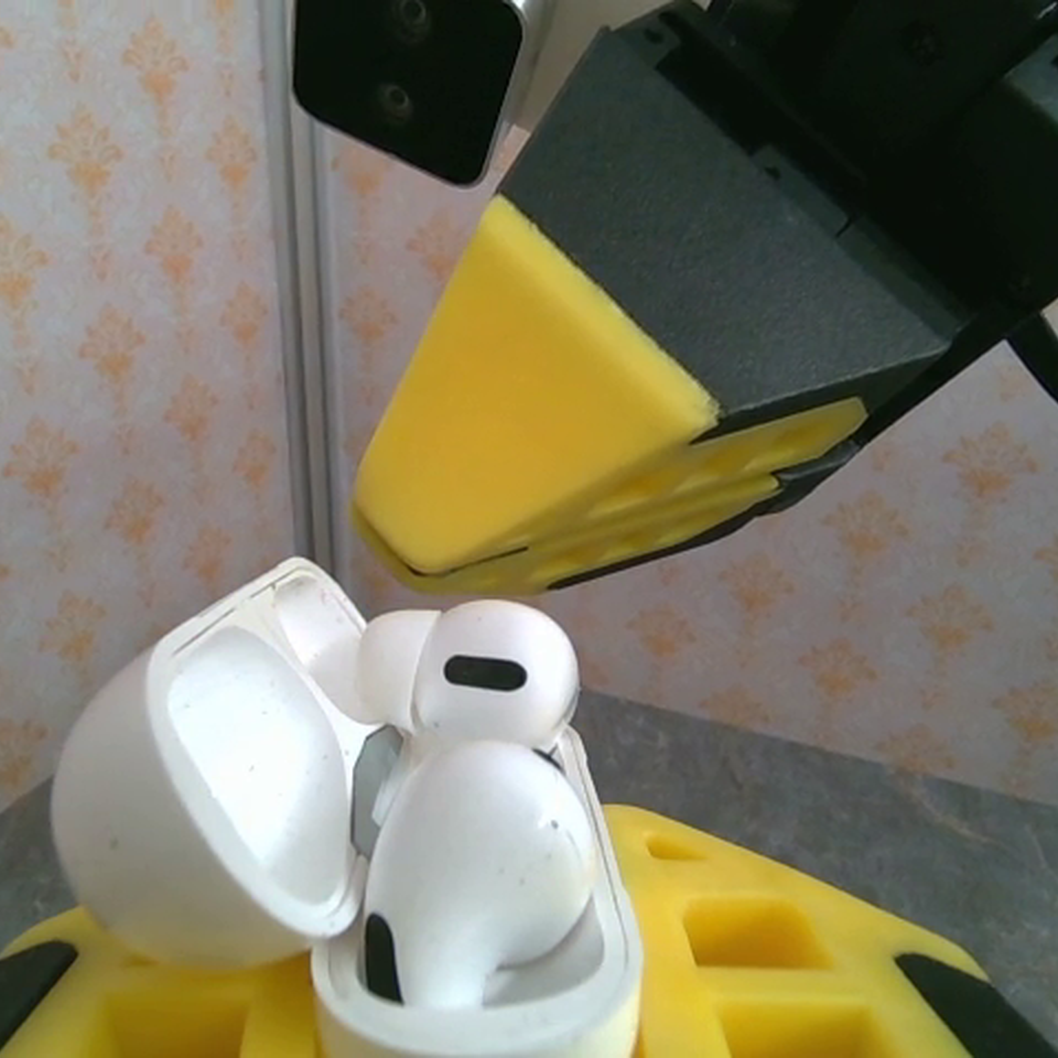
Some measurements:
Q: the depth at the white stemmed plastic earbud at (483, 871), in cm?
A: 5.5 centimetres
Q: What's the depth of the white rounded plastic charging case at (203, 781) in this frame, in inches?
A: 2.1 inches
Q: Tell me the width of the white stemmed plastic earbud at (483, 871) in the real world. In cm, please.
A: 1.4 centimetres
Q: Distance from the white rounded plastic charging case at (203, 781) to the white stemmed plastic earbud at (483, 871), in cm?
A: 1.8 centimetres
